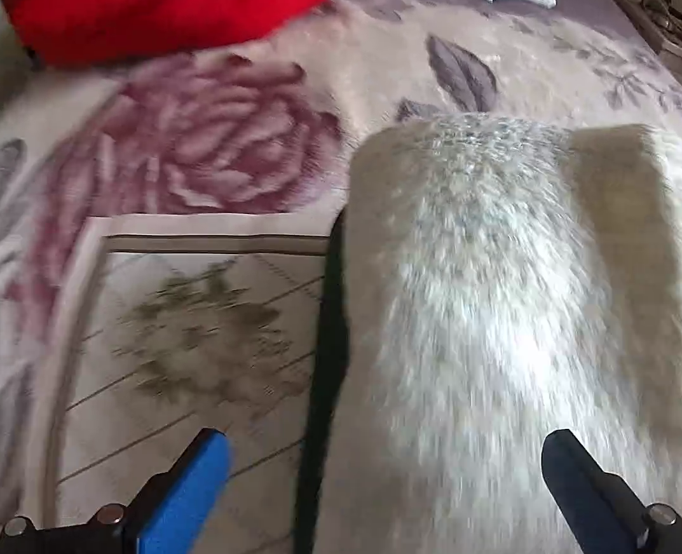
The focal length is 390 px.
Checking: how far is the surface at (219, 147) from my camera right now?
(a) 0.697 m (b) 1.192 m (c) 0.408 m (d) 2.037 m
(c) 0.408 m
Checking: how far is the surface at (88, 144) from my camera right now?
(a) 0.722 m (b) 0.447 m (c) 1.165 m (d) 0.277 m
(b) 0.447 m
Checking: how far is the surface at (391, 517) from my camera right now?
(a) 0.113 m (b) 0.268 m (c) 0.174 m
(a) 0.113 m
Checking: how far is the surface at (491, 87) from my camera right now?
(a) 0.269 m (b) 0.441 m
(b) 0.441 m
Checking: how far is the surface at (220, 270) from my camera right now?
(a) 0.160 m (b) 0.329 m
(b) 0.329 m
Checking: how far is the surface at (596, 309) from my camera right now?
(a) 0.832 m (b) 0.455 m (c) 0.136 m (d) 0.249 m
(c) 0.136 m
